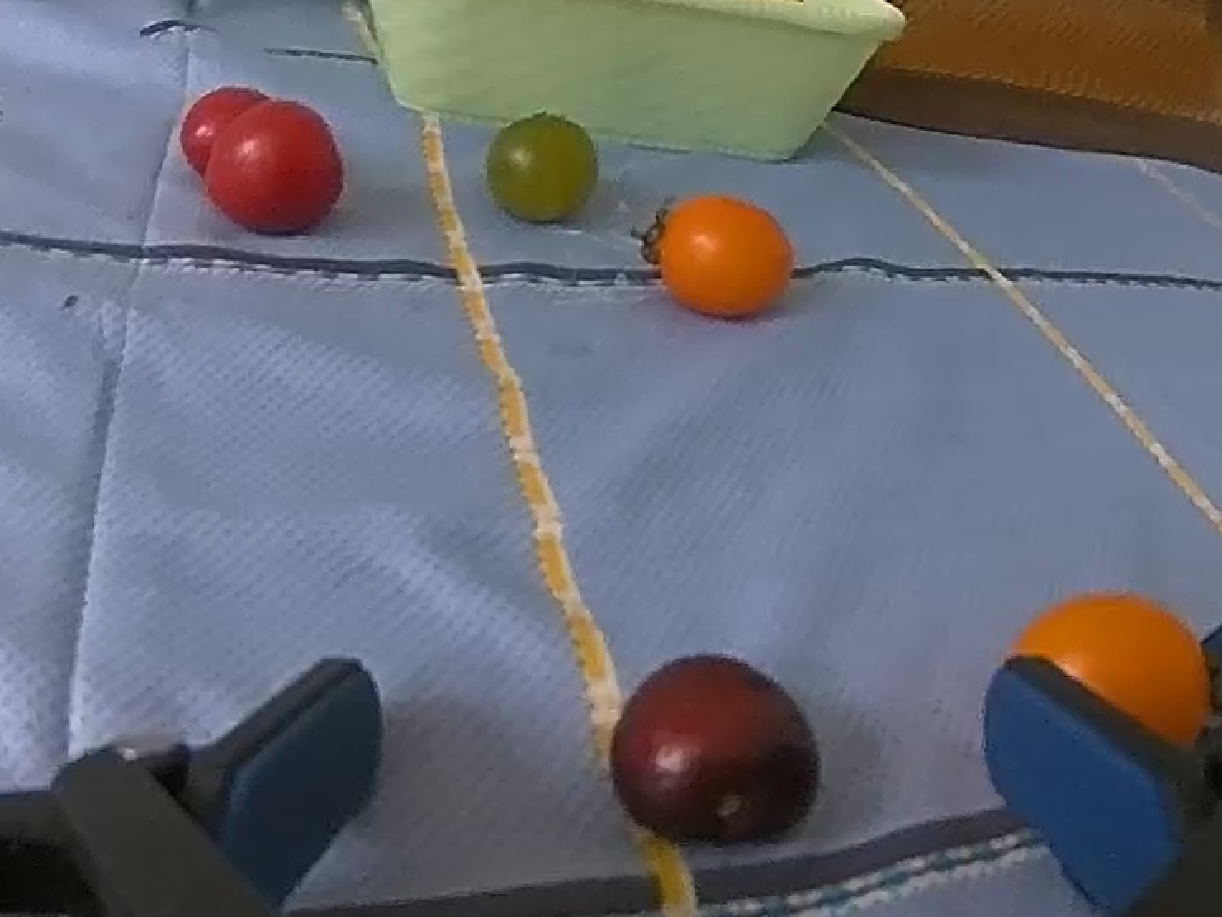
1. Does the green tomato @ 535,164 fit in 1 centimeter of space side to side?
Nope
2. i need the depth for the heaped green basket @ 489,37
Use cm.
~32 centimeters
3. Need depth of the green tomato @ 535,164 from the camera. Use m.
~0.29 meters
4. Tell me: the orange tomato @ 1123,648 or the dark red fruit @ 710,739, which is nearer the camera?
The dark red fruit
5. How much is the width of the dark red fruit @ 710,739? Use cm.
~3 centimeters
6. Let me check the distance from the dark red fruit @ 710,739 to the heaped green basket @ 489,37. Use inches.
~9 inches
